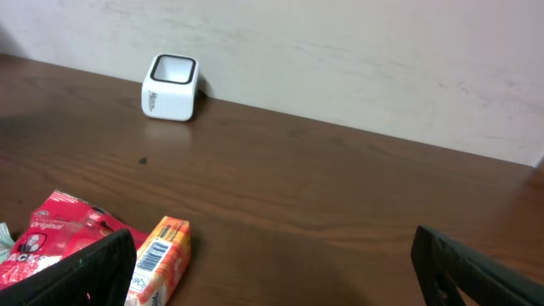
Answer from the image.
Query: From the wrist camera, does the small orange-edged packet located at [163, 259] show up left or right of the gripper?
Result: Left
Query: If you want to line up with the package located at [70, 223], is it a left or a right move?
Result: Left
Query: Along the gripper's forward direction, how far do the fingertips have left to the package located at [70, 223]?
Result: 11.3 centimeters
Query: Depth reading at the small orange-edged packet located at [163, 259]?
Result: 20.8 centimeters
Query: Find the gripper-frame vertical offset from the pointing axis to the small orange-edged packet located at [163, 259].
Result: 9.0 centimeters down
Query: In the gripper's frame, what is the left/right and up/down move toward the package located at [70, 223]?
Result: 17.0 centimeters left, 8.2 centimeters down
